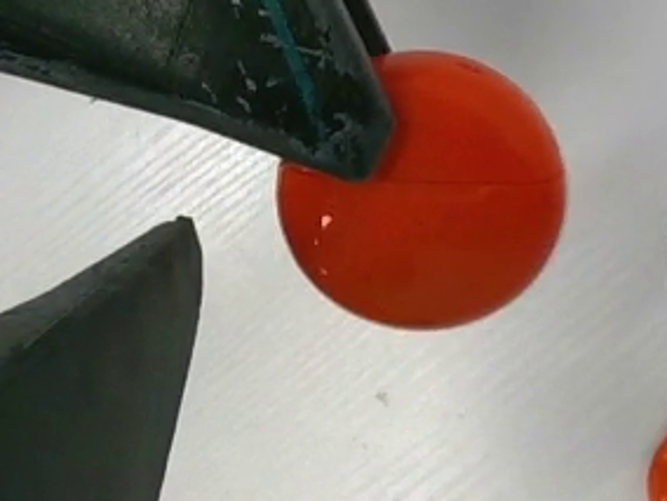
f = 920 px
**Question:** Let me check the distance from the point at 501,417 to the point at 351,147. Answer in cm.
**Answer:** 15.2 centimeters

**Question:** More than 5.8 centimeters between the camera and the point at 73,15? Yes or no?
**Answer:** Yes

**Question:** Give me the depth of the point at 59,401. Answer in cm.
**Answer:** 10.1 centimeters

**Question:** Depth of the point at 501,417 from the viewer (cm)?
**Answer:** 26.9 centimeters

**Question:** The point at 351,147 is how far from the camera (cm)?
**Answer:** 13.9 centimeters

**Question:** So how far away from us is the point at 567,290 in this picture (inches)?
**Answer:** 10.2 inches

